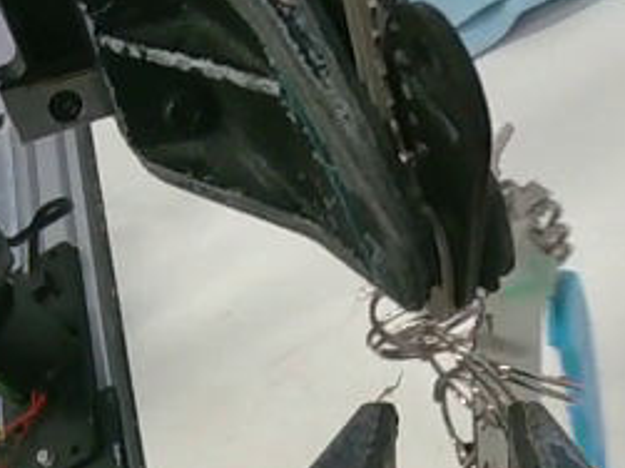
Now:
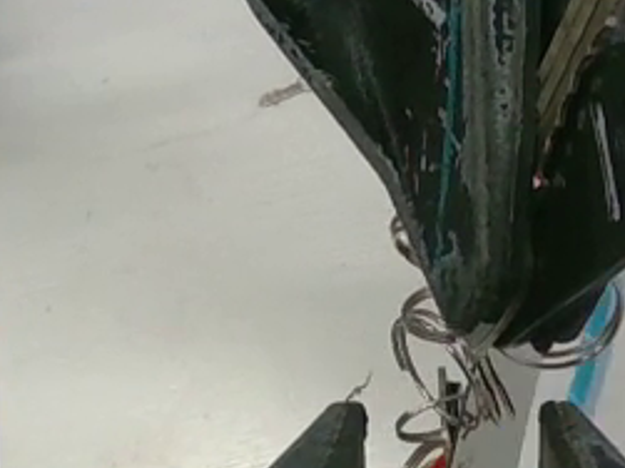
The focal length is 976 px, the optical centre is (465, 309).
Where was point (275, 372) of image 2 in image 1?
out of view
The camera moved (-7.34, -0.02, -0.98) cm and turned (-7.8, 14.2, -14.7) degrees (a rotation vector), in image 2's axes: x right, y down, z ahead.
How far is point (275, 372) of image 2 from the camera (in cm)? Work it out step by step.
Same point in image 1: out of view, so can't triangulate
Estimated depth ≈ 49.4 cm
